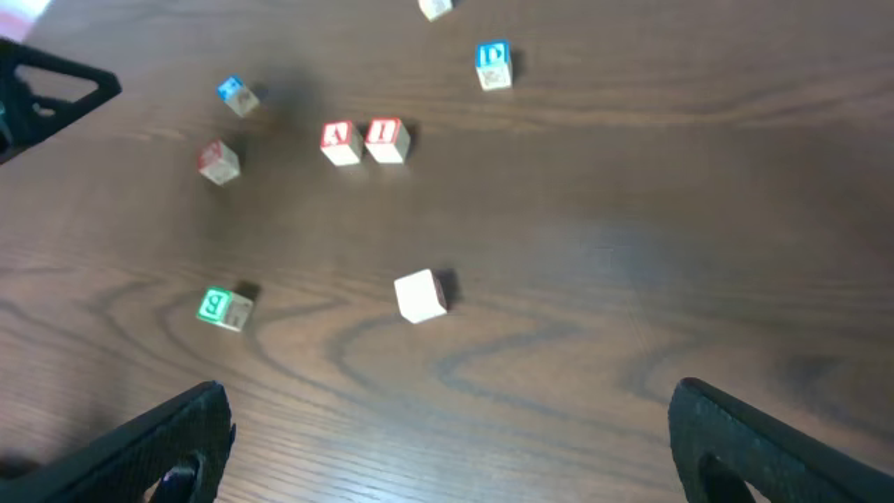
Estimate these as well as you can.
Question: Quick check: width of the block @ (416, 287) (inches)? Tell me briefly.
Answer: 1.3 in

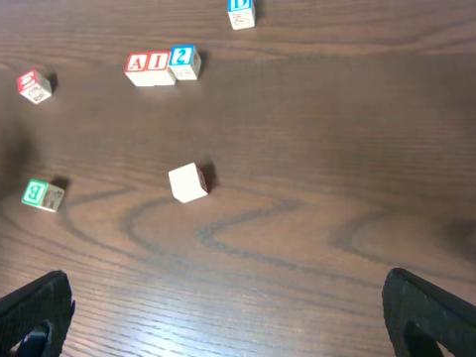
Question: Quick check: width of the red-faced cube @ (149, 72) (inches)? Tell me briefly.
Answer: 1.6 in

